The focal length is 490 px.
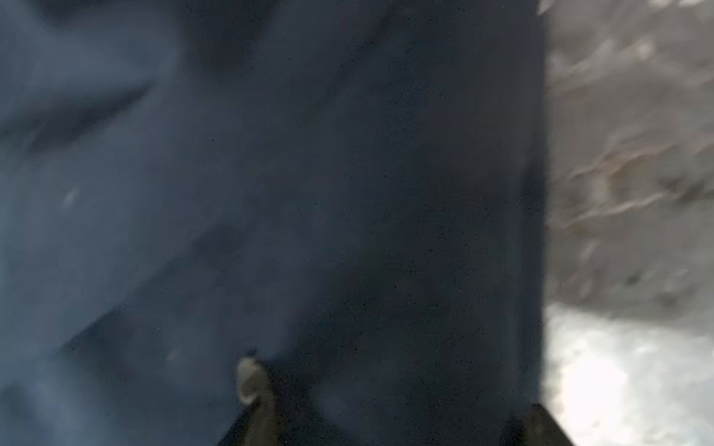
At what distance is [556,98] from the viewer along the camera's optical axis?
0.338ft

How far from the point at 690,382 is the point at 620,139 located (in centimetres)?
5.6

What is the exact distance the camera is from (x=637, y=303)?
11.0 centimetres

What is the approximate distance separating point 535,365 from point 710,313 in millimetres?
41

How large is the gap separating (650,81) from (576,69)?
1.6cm

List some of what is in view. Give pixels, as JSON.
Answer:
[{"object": "cloth", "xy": [186, 53]}]

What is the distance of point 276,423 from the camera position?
10.3cm

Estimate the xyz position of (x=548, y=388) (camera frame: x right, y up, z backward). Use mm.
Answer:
(49, -38, -125)

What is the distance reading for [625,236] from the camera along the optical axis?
0.350 feet

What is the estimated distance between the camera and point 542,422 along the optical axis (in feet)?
0.282

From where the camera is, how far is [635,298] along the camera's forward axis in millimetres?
110

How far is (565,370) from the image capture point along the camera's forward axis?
122mm

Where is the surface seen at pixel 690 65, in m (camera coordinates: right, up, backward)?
(0.069, 0.031, -0.091)

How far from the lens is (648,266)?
107 mm
